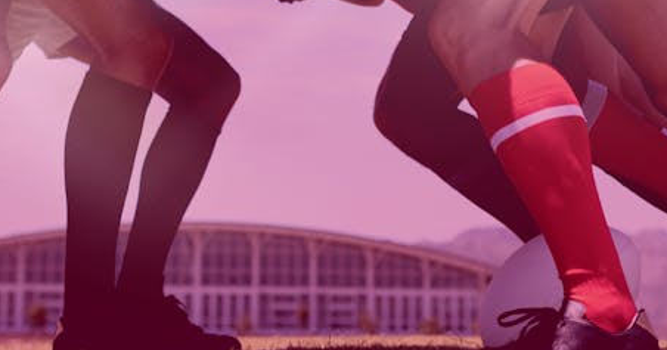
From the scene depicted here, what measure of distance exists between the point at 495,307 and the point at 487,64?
1129mm

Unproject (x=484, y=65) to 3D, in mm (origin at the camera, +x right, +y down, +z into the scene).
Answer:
(364, -263, 2332)

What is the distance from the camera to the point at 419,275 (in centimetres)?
3880

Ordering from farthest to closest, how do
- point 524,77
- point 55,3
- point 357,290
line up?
1. point 357,290
2. point 55,3
3. point 524,77

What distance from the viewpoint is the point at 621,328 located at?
85.0 inches

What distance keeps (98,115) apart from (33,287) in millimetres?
36569

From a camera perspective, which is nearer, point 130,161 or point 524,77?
point 524,77

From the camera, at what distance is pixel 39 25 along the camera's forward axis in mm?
3122

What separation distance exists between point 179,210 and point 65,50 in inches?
27.6

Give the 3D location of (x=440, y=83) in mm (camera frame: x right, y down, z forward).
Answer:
(364, -312, 3288)

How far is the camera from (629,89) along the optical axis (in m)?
3.76

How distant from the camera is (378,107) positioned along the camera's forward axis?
346 cm

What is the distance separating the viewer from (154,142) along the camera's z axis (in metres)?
3.17

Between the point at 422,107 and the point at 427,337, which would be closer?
the point at 422,107

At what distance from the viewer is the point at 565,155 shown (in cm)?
224

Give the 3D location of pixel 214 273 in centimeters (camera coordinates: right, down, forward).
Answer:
(-472, 392, 3784)

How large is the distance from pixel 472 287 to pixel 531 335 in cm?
3671

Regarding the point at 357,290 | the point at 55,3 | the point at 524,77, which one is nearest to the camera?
the point at 524,77

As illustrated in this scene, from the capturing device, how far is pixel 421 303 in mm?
38328

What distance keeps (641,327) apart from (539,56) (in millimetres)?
690

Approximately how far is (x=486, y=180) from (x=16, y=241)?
36195 millimetres

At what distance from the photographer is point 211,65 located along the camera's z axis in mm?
3240
